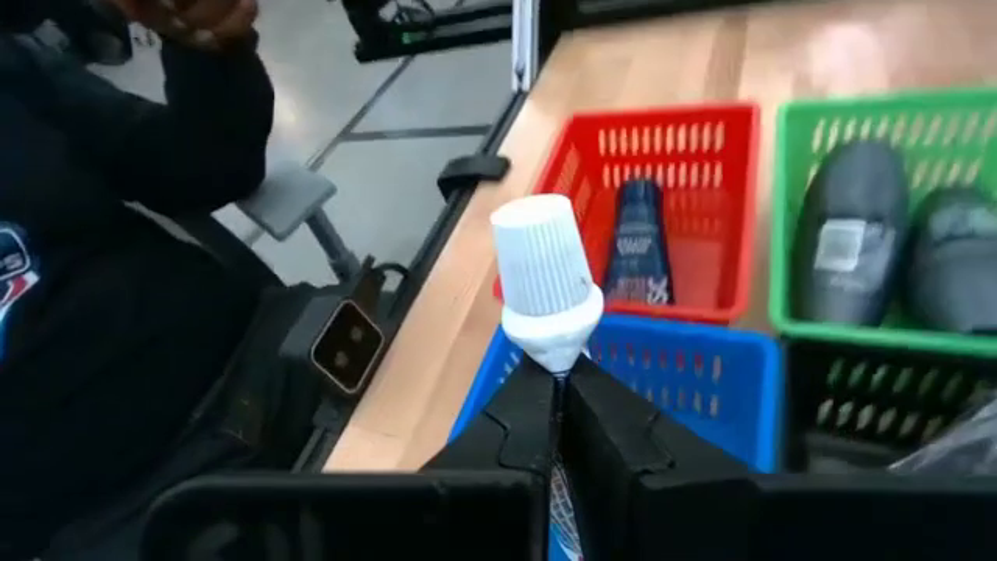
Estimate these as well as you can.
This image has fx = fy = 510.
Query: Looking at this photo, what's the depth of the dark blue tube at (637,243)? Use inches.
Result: Depth: 11.0 in.
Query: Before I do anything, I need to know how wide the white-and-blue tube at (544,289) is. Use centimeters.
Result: 1.7 cm
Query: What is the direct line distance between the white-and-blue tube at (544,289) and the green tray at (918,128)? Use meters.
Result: 0.270 m or so.
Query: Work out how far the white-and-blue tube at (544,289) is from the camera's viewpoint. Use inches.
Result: About 3.5 in.
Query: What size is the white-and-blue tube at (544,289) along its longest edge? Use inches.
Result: I make the white-and-blue tube at (544,289) about 1.3 in.
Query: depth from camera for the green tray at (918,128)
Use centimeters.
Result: It's 25.1 cm away.
